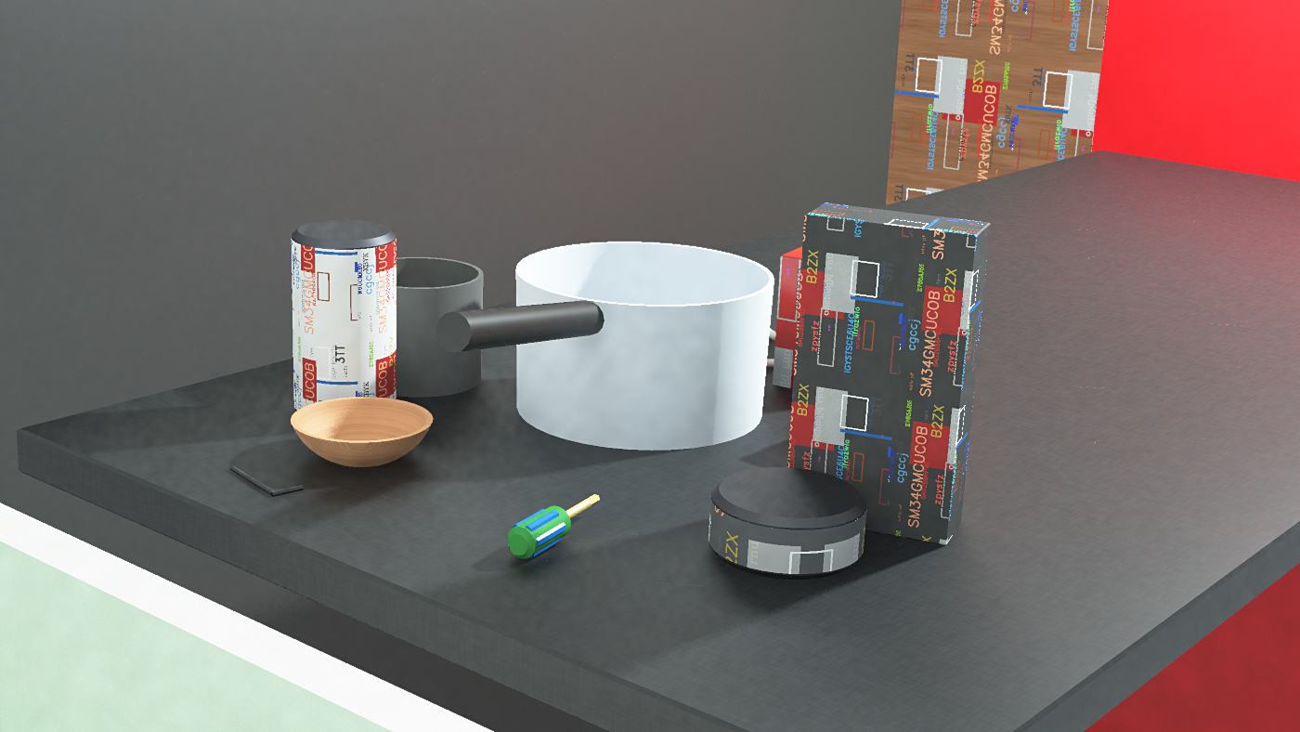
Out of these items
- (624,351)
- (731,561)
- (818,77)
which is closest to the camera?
(731,561)

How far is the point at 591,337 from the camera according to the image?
44.75 inches

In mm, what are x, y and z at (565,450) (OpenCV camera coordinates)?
(-53, 53, 1146)

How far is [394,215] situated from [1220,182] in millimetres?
962

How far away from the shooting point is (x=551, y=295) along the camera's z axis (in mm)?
1146

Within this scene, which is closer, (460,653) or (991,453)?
(460,653)

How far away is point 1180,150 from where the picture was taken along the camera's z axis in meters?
2.216

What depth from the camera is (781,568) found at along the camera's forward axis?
3.162ft

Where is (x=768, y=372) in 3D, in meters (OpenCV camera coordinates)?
(0.086, 0.004, 1.325)

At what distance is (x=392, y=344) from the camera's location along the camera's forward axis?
118.0 cm

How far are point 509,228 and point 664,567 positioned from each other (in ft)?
3.271

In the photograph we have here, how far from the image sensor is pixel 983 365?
4.472 feet

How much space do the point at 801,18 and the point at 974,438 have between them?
1168 millimetres

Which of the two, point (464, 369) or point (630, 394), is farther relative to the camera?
point (464, 369)

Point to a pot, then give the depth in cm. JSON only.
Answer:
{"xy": [631, 347], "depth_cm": 113.2}

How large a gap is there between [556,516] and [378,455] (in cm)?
14.6

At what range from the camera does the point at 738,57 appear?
7.156 feet

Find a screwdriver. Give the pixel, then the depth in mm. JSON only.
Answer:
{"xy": [544, 529], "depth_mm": 983}

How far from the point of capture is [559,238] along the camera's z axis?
1997 millimetres
